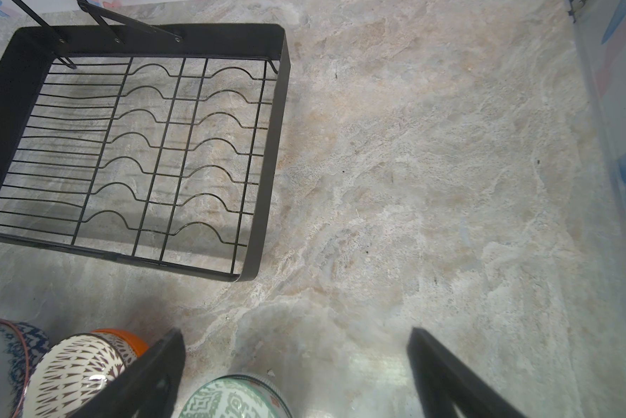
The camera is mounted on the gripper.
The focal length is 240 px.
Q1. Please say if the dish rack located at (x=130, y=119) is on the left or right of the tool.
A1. Left.

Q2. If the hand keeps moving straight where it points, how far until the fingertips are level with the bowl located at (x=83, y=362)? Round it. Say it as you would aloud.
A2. Four inches.

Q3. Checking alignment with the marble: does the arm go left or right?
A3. Right.

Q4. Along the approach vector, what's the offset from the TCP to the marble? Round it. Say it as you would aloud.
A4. Seven inches.

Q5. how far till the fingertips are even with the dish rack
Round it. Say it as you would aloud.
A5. Twelve inches.

